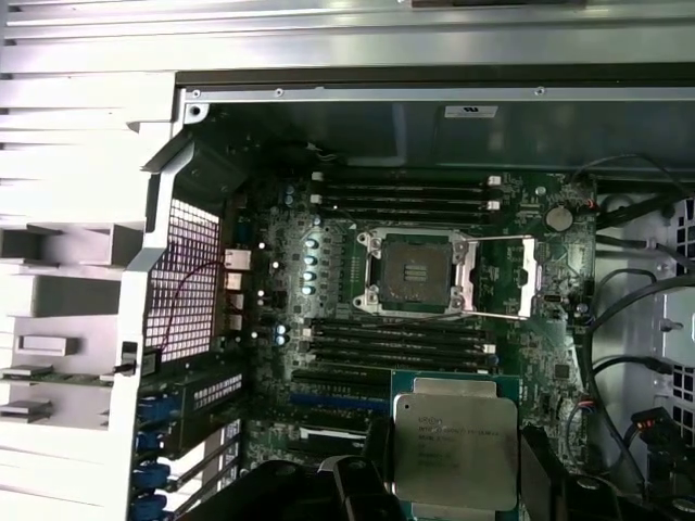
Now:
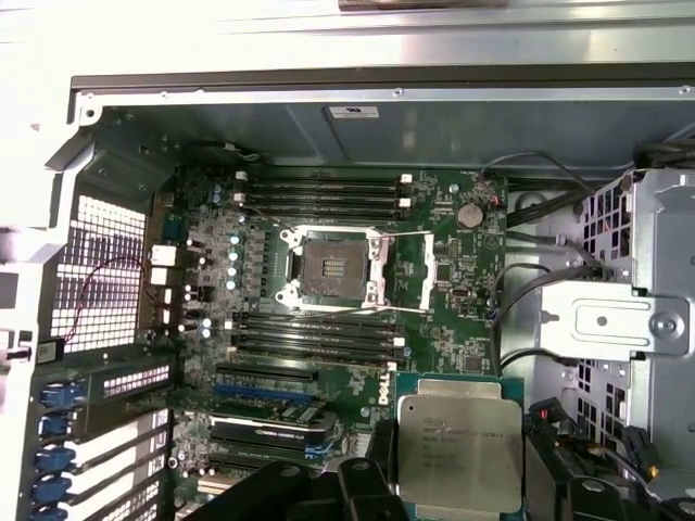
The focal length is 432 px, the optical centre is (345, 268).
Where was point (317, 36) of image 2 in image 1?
[389, 33]
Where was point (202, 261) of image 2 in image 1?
[275, 265]
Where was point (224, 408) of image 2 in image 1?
[314, 420]
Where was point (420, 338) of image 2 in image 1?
[508, 344]
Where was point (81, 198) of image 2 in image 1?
[172, 200]
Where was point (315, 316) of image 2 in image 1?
[396, 322]
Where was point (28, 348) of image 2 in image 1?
[133, 361]
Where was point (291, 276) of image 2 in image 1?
[370, 280]
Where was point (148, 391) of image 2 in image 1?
[227, 401]
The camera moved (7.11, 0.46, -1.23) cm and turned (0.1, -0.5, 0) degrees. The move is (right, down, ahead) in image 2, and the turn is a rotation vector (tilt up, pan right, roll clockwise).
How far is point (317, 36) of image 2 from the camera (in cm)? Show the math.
In image 1: (389, 33)
Lens distortion: small
Without the rotation = (389, 33) rotated by (-0.1, 0.5, 0) degrees = (393, 34)
Disparity in x = 393 - 317 = 76 px
Pixels from centre = 393 - 345 = 48 px
Depth = (focal length * move right - pixels from centre * move ahead) / disparity = (432 * 7.11 - 48 * (-1.23)) / 76 = (3071.52 - (-59.04)) / 76 = 3130.56 / 76 = 41.2 cm
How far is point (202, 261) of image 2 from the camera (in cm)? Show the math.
In image 1: (275, 265)
Lens distortion: small
Without the rotation = (275, 265) rotated by (-0.1, 0.5, 0) degrees = (279, 266)
Disparity in x = 279 - 202 = 77 px
Pixels from centre = 279 - 345 = -66 px
Depth = (focal length * move right - pixels from centre * move ahead) / disparity = (432 * 7.11 - (-66) * (-1.23)) / 77 = (3071.52 - 81.18) / 77 = 2990.34 / 77 = 38.8 cm
